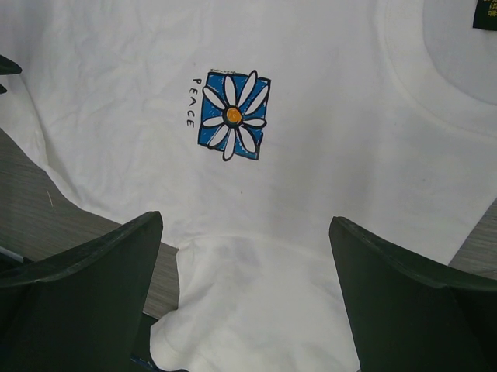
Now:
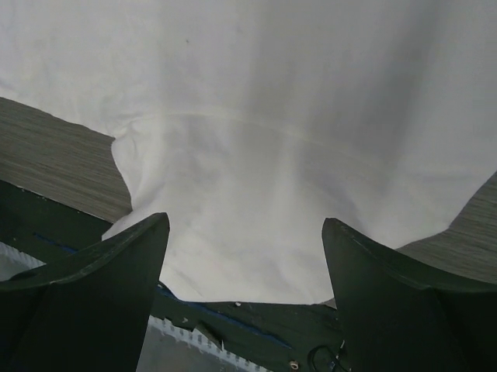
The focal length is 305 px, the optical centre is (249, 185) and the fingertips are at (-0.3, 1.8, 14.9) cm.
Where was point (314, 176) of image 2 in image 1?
[322, 283]
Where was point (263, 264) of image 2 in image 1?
[281, 357]
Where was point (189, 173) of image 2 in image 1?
[233, 277]
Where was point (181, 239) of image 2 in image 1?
[217, 333]
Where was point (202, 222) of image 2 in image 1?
[236, 317]
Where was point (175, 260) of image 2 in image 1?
[210, 352]
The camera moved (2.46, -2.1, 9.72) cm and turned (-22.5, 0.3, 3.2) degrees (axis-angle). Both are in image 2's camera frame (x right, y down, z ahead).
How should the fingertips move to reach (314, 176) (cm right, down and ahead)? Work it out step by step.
Same point in image 1: (322, 283)
Lens distortion: small, but the parallax is too slight for a reliable depth
Depth ~ 18.3 cm
Right of the camera = (x - centre x) * depth / focal length = (314 - 249) * 18.3 / 305 = 3.9 cm
Down from the camera = (y - centre y) * depth / focal length = (176 - 185) * 18.3 / 305 = -0.5 cm
From the fingertips = (right, down, depth) - fingertips = (3.9, -0.5, 18.3) - (-0.3, 1.8, 14.9) = (4.2, -2.3, 3.4) cm
Between the fingers? no
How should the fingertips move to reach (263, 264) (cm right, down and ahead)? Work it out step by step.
Same point in image 1: (281, 357)
Lens distortion: small
Without the rotation = (281, 357) rotated by (22.5, -0.3, -3.2) degrees = (281, 220)
Shift in y = 220 - 264 = -44 px
Pixels from centre = 220 - 185 = 35 px
Depth = (focal length * move down - pixels from centre * move ahead) / shift = (305 * (-2.1) - 35 * 9.72) / (-44) = (-640.5 - 340.2) / (-44) = -980.7 / (-44) = 22.3 cm
Right of the camera = (x - centre x) * depth / focal length = (263 - 249) * 22.3 / 305 = 1.0 cm
Down from the camera = (y - centre y) * depth / focal length = (264 - 185) * 22.3 / 305 = 5.8 cm
From the fingertips = (right, down, depth) - fingertips = (1.0, 5.8, 22.3) - (-0.3, 1.8, 14.9) = (1.3, 4.0, 7.4) cm
Between the fingers? no
